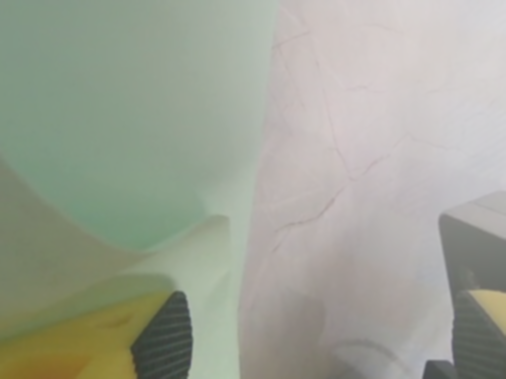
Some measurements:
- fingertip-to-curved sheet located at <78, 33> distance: 61 millimeters.
